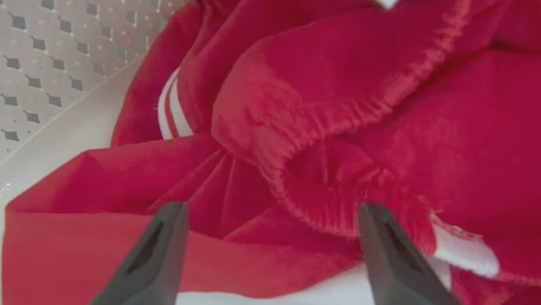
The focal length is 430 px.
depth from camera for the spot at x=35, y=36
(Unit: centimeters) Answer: 17.3 centimetres.
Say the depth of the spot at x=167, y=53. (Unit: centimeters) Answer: 21.1 centimetres.
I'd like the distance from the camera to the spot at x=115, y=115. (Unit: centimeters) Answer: 24.6 centimetres.
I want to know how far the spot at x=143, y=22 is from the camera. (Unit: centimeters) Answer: 20.8 centimetres.
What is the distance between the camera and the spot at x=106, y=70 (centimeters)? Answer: 22.3 centimetres.
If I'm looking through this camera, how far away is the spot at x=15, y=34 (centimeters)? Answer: 16.6 centimetres.
